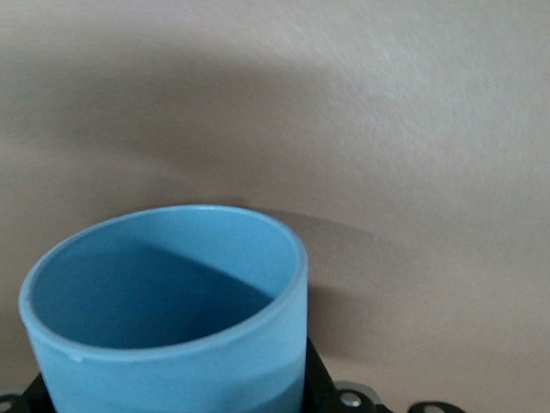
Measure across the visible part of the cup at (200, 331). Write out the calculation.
True size ~ 7.0 cm
Edge pixels: (27, 331), (306, 331)
Size in the image = 306 - 27 = 279 px
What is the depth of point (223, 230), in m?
0.147
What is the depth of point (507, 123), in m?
0.136
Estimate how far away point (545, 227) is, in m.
0.143
